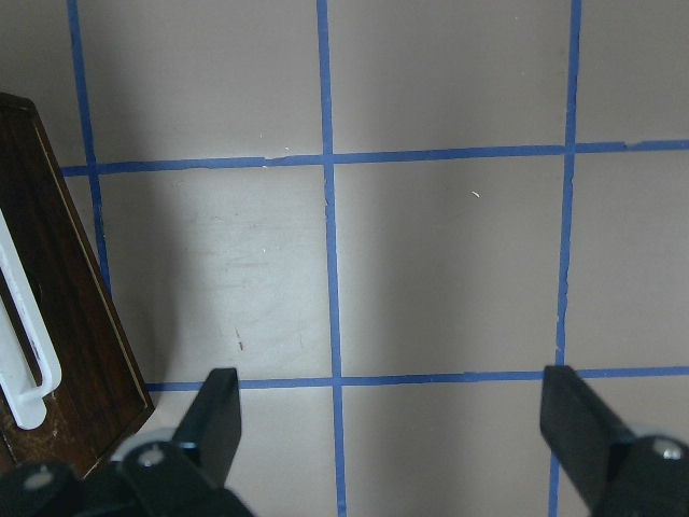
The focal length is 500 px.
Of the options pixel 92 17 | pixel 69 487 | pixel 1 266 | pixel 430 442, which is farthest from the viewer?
pixel 430 442

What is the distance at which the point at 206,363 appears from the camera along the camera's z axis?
0.538m

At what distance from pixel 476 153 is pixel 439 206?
62mm

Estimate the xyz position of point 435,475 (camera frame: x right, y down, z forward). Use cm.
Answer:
(9.2, 24.4, 56.1)

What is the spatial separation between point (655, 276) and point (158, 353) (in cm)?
52.4

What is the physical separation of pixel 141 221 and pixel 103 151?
0.077 meters

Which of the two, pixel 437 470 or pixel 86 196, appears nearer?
pixel 86 196

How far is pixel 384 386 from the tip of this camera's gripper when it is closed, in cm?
39.6

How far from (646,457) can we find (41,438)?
41.4 centimetres

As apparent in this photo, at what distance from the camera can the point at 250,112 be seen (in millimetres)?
491

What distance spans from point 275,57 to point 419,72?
0.455 feet

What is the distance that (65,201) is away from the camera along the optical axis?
495 millimetres

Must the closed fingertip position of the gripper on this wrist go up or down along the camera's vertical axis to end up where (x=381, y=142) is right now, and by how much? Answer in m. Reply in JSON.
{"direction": "up", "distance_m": 0.150}

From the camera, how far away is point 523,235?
1.675ft

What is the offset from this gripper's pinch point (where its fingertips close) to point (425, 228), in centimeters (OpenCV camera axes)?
(6.2, -6.7, 35.1)

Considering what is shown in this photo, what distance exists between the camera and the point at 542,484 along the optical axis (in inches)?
22.13

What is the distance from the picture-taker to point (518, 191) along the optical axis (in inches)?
19.77

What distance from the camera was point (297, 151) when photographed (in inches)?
19.56

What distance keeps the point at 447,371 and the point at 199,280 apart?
0.910 ft

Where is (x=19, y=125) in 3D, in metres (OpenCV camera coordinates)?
(-0.307, -0.121, 0.462)

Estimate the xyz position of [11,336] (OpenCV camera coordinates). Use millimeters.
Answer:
(-242, 57, 356)

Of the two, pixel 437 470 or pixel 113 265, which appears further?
pixel 437 470

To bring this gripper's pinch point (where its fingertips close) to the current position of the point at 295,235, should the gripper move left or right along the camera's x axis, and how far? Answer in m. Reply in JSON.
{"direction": "left", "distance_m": 0.070}

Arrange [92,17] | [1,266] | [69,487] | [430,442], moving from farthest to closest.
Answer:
[430,442] → [92,17] → [1,266] → [69,487]

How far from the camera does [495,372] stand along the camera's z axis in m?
0.538

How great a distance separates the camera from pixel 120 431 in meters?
0.475

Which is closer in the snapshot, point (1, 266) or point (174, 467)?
point (174, 467)
